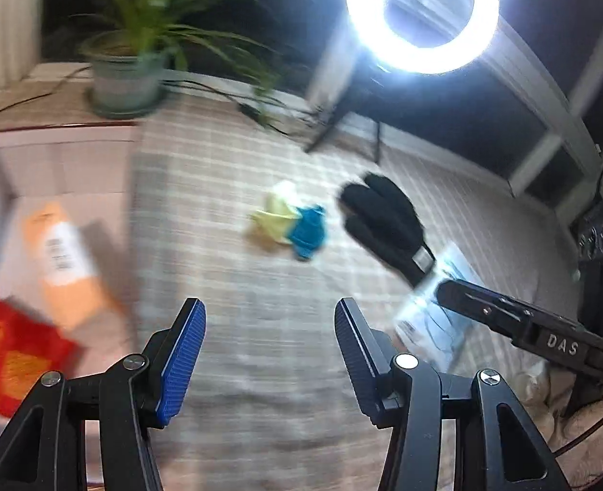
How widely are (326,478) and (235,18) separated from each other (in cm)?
68.2

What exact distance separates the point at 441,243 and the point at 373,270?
0.21m

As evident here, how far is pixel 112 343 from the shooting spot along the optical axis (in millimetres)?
218

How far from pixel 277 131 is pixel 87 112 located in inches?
13.88

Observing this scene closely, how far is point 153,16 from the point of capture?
0.29 metres

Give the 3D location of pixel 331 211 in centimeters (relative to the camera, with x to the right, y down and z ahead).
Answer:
(4.6, -5.2, 45.2)

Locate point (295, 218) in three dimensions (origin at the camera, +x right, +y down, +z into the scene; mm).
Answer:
(-7, -33, 362)

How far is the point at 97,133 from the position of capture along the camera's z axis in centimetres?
22.2

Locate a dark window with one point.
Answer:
(276, 5)

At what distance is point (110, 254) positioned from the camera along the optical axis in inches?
10.42

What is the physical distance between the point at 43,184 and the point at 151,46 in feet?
0.86

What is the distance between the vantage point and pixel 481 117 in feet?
2.27

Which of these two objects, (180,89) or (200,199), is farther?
(180,89)

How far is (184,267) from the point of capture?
0.975 feet

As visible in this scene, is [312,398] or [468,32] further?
[468,32]

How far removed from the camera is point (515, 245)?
0.74 meters

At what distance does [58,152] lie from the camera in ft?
0.71

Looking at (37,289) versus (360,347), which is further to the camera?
(37,289)
